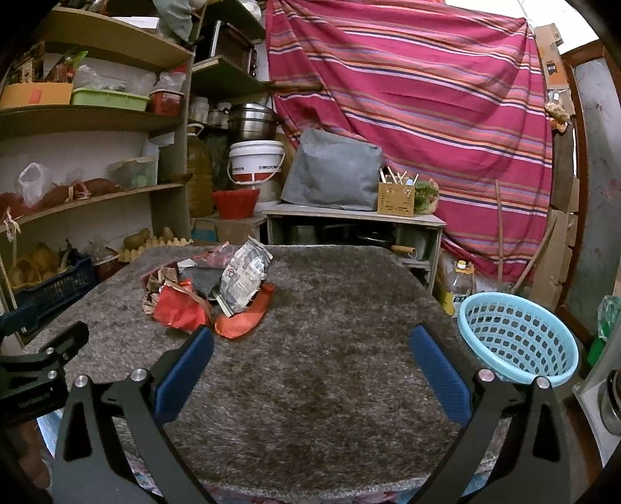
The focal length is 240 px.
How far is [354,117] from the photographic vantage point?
1.142m

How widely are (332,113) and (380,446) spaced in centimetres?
137.3

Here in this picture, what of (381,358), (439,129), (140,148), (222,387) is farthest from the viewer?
(439,129)

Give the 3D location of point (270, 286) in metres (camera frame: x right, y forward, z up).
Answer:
(-0.073, 0.421, -0.057)

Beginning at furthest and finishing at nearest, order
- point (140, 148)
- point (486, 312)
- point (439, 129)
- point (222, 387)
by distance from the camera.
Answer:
point (439, 129), point (140, 148), point (486, 312), point (222, 387)

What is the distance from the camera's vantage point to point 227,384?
8.48 inches

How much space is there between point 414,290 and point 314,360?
0.248 metres

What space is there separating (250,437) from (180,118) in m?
1.112

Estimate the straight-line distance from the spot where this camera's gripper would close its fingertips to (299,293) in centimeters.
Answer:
29.0

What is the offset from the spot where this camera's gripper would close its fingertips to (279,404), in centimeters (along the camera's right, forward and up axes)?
(-3.1, 6.6, -10.7)

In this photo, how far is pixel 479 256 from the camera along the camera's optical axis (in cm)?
120.1

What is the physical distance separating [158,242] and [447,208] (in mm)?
1508

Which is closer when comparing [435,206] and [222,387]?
[222,387]

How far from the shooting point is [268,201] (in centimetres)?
121.3

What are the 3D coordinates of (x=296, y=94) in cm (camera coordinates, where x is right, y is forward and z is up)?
(-8.7, 118.3, 95.1)

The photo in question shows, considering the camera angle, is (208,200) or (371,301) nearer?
(371,301)

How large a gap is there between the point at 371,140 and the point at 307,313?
1.119 meters

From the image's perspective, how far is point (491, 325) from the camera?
36.9 centimetres

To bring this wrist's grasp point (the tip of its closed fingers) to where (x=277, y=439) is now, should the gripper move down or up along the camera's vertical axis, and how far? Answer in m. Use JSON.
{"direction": "down", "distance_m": 0.120}

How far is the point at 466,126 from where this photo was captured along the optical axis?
1.007 m

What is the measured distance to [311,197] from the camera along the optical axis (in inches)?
43.82

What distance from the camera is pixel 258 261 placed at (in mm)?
369

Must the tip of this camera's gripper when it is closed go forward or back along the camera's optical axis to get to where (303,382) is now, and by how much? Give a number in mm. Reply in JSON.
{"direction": "forward", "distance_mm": 94}

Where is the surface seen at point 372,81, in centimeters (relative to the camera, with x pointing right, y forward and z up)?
(33.8, 103.6, 96.3)

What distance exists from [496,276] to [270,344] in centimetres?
153.5

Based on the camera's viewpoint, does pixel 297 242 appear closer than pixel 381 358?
No

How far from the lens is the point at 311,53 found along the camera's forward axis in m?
1.029
